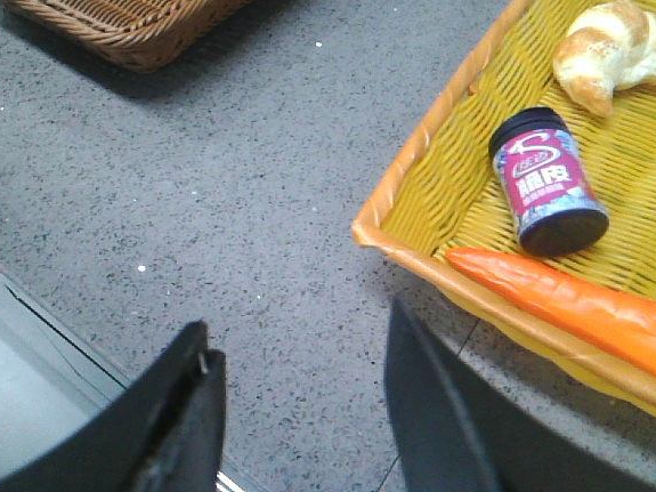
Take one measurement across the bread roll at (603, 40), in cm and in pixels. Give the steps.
True size ≈ 6.2 cm
Endpoints: (585, 11), (631, 86)
Size in pixels = sqrt((631 - 585)^2 + (86 - 11)^2) = 88 px
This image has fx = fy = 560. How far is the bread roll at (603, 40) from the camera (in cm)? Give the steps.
Depth = focal length * true size / size in pixels = 560 * 6.2 / 88 = 39.5 cm
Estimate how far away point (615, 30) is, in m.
0.39
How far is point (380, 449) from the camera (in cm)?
27.8
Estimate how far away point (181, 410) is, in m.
0.09
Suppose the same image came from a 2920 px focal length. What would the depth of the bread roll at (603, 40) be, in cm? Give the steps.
Depth = focal length * true size / size in pixels = 2920 * 6.2 / 88 = 205.7 cm
